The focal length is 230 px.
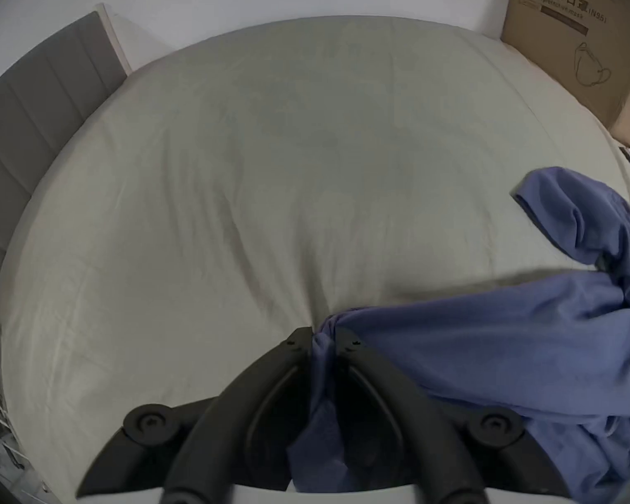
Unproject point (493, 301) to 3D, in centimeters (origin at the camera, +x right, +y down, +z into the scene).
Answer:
(9.8, 3.0, 10.4)

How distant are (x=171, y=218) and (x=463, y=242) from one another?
207 mm

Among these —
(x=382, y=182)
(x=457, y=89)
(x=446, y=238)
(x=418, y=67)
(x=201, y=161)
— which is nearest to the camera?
(x=446, y=238)

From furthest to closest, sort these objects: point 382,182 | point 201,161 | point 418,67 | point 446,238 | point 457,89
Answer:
point 418,67
point 457,89
point 201,161
point 382,182
point 446,238

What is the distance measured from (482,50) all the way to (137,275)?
2.430ft

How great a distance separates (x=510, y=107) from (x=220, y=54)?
1.788 ft

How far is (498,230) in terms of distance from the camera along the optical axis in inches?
5.04

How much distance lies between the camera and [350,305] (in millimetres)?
121

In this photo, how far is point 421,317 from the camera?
0.110 metres

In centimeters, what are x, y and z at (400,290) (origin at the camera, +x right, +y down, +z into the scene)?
(4.6, 2.1, 12.1)

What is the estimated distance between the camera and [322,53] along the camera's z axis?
28.1cm

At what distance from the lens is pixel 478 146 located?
163mm

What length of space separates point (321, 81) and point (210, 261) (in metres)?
0.237

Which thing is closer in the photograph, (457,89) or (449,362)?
(449,362)

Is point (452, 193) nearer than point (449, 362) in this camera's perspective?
No

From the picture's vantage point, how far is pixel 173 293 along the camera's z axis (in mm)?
132

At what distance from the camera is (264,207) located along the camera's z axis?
0.153 m

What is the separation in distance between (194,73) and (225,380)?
19.02 inches

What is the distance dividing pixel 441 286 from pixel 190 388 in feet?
0.496

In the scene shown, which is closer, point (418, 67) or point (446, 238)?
point (446, 238)

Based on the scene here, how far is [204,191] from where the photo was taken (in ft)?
0.545

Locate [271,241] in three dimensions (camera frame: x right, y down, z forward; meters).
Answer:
(-0.027, -0.006, 0.141)

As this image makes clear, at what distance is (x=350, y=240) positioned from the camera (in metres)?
0.136
